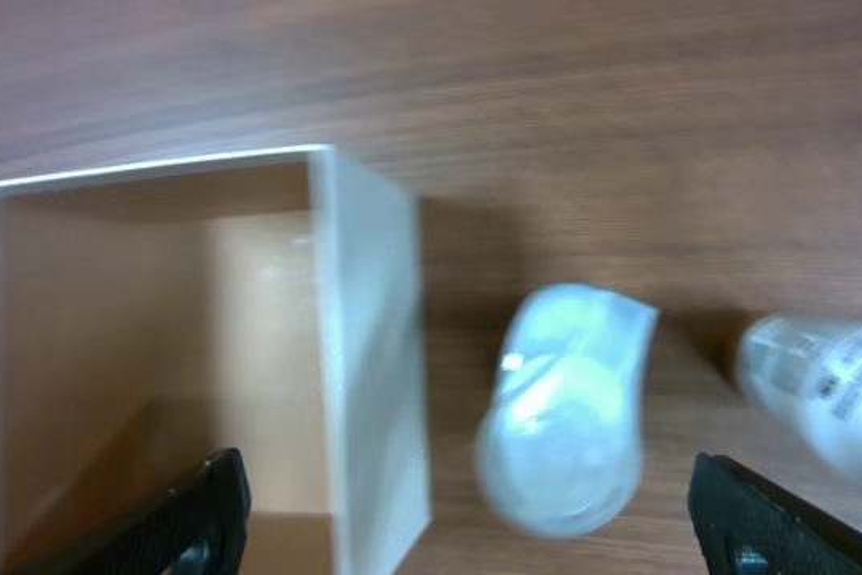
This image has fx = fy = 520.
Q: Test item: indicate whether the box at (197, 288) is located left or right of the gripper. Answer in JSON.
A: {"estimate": "left"}
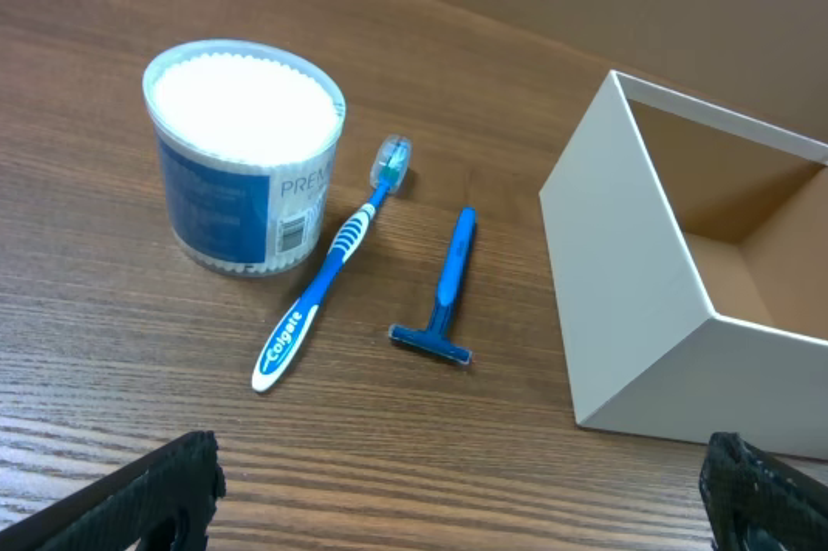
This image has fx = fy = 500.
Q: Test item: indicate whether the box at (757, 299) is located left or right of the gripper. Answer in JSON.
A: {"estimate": "right"}
